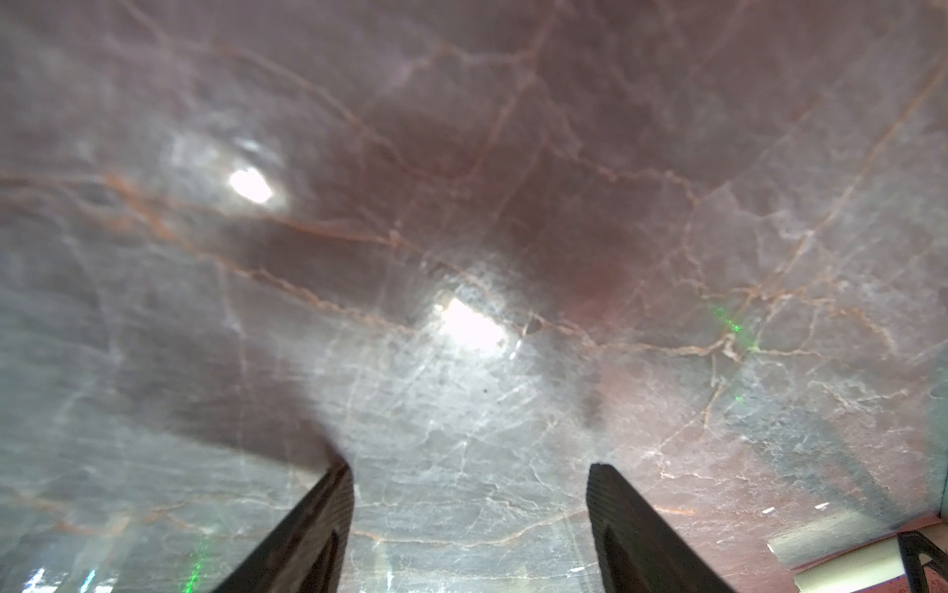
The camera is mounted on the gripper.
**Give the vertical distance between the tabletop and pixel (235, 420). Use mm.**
~0 millimeters

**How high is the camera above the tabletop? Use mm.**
~51 millimeters

